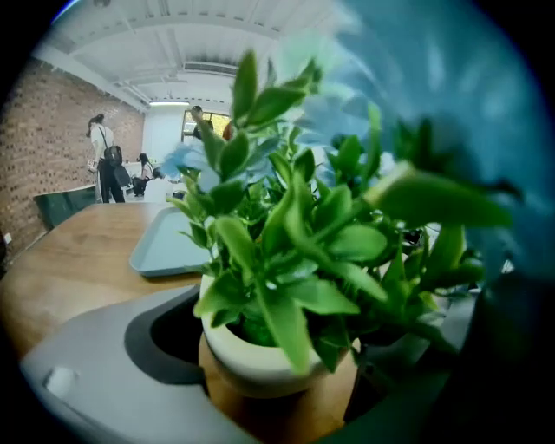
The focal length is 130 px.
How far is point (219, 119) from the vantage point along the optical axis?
12.751 feet

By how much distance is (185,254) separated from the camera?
1140 millimetres

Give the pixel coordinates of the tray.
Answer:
(168, 247)

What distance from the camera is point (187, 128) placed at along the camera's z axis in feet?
11.65

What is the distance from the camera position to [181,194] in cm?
158.4

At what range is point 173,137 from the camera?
10.983ft

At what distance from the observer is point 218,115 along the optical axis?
3.81m

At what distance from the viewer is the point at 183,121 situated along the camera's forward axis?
3335mm

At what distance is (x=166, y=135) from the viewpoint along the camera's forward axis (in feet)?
10.44
